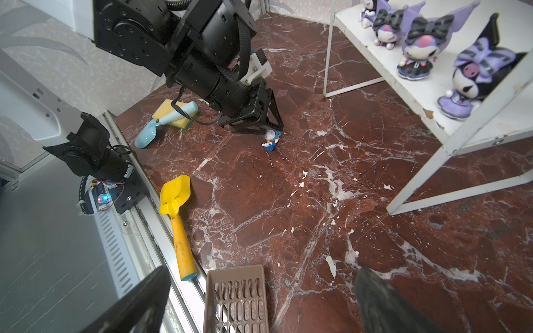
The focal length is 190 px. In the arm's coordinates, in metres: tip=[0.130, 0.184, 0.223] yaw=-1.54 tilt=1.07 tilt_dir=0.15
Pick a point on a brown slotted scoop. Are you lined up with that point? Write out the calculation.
Brown slotted scoop: at (236, 299)
Where the gripper would land if lowered straight down: (291, 292)
Offset right in the image ~ -0.082 m
Offset up in the image ~ -0.005 m
Image right, in the arm's axes = (cos(yaw), sin(yaw)) = (cos(-1.54), sin(-1.54)) = (0.031, -1.000)
Image up, in the arm's axes = (-sin(yaw), cos(yaw)) = (1.000, 0.031)
Move = offset right * image right + offset up * image up = -0.082 * (0.031, -1.000) + (-0.005) * (1.000, 0.031) = (-0.008, 0.082) m
Goal = tip + move = (0.130, 0.184) + (-0.008, 0.082) = (0.122, 0.266) m
Length of the move = sqrt((-0.008)**2 + 0.082**2) = 0.082 m
Lined up (within 0.02 m)? 0.082 >= 0.02, so no
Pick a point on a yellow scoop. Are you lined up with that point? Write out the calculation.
Yellow scoop: at (176, 189)
Where the gripper would land if lowered straight down: (291, 292)
Offset right in the image ~ -0.212 m
Offset up in the image ~ 0.171 m
Image right, in the arm's axes = (cos(yaw), sin(yaw)) = (cos(-1.54), sin(-1.54)) = (0.031, -1.000)
Image up, in the arm's axes = (-sin(yaw), cos(yaw)) = (1.000, 0.031)
Move = offset right * image right + offset up * image up = -0.212 * (0.031, -1.000) + 0.171 * (1.000, 0.031) = (0.164, 0.217) m
Goal = tip + move = (0.130, 0.184) + (0.164, 0.217) = (0.294, 0.401) m
Length of the move = sqrt(0.164**2 + 0.217**2) = 0.272 m
Lined up (within 0.02 m)? 0.272 >= 0.02, so no
